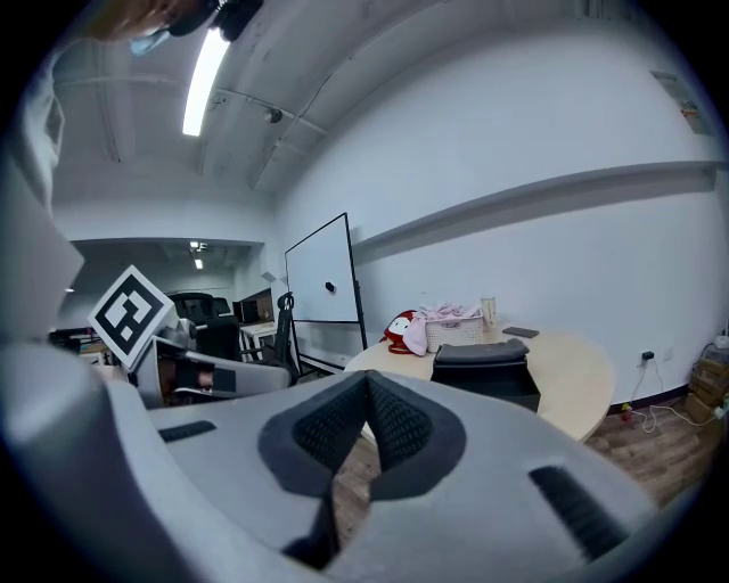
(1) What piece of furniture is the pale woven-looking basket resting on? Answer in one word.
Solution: Table
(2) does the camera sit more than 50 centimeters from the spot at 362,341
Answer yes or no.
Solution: Yes.
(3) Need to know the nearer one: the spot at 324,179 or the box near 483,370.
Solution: The box near 483,370 is closer to the camera.
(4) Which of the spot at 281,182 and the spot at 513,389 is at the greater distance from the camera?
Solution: the spot at 281,182
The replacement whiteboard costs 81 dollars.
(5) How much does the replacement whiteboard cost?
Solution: 81 dollars
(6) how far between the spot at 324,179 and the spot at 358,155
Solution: ~54 centimeters
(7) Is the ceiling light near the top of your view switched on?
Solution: Yes, it is on
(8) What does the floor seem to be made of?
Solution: Wood or wood-look planks
